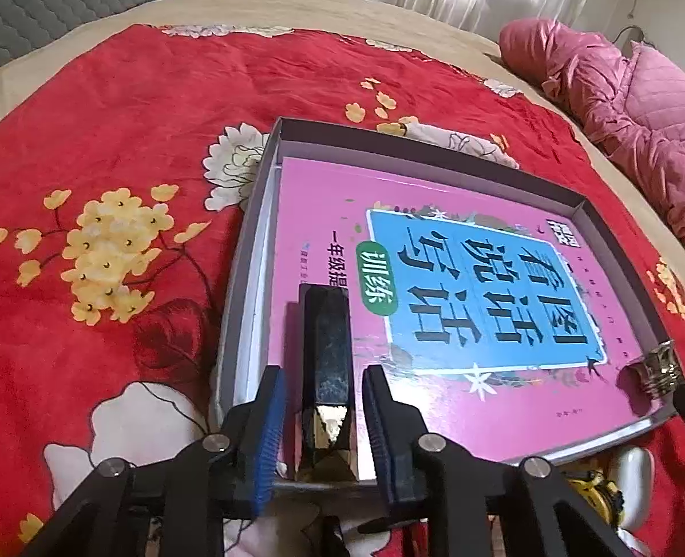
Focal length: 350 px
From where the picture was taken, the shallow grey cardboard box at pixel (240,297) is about 13.6 centimetres away.
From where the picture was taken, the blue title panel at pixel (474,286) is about 20.2 centimetres away.
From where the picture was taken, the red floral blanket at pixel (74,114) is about 22.0 centimetres away.
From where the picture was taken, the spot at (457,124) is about 36.2 centimetres away.
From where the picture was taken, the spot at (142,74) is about 29.3 centimetres away.
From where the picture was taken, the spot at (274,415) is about 9.4 centimetres away.
